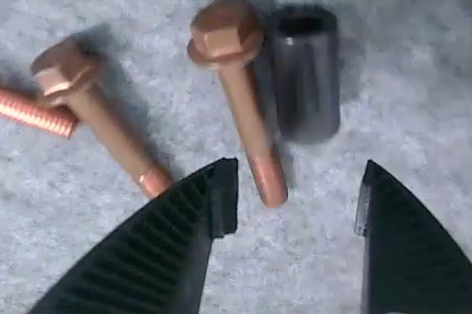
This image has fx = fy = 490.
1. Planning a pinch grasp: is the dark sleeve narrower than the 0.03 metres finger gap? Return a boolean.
True
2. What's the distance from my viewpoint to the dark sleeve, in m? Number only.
0.124
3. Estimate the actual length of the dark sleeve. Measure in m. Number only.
0.038
